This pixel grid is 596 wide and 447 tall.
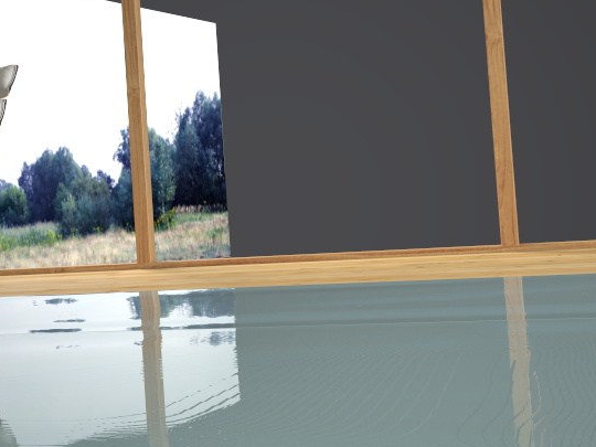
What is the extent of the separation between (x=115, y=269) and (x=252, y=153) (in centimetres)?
97

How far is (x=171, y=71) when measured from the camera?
5.10 meters

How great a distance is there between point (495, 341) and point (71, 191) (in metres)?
3.62

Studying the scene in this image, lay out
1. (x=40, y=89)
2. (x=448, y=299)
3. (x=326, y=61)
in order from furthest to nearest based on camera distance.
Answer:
(x=40, y=89) > (x=326, y=61) > (x=448, y=299)

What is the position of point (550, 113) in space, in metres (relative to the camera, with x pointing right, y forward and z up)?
(1.19, 4.61, 0.52)

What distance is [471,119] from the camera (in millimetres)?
4709

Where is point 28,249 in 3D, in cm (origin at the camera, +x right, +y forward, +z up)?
(-148, 536, -14)

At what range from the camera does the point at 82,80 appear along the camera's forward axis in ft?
17.2

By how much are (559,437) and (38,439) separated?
2.40 feet

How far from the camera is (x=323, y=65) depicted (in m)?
4.88

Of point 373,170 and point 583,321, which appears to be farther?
point 373,170

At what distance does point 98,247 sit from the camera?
5.25m

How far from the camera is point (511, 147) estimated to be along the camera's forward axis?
184 inches

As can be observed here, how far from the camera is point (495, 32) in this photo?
15.2 ft

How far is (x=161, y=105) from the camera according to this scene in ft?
16.8

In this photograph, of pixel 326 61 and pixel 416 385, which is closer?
pixel 416 385

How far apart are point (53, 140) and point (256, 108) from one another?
46.2 inches

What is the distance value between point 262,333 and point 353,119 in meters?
2.59

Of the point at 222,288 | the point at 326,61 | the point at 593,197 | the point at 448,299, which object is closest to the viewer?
the point at 448,299

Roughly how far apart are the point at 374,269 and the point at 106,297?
1.15 m

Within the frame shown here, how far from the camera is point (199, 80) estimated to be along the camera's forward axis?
16.6 ft

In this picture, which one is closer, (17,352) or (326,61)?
(17,352)

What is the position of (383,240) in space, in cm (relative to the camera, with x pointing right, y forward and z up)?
(42, 484, -8)
